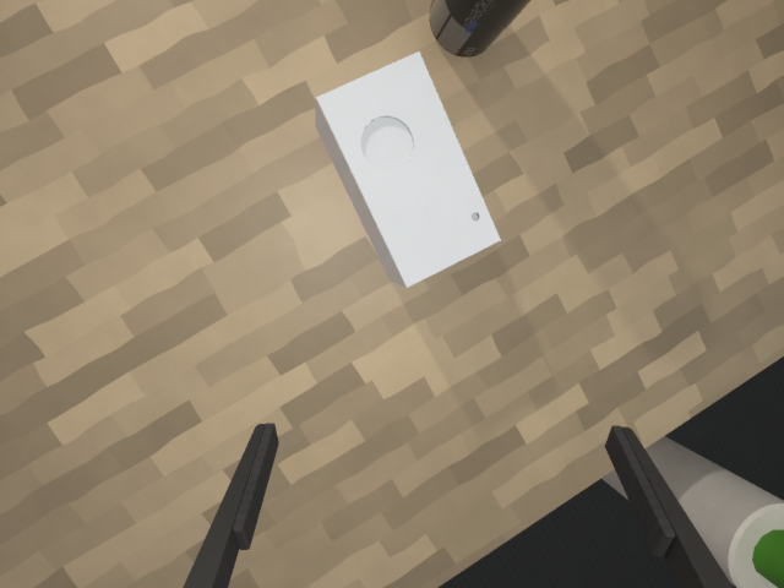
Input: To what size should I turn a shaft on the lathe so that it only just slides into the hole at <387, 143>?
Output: approx. 1.2 inches
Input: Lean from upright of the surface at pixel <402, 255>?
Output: approx. 90 degrees
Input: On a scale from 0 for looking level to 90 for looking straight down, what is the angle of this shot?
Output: approx. 79 degrees
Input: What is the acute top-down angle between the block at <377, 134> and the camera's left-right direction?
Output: approx. 64 degrees
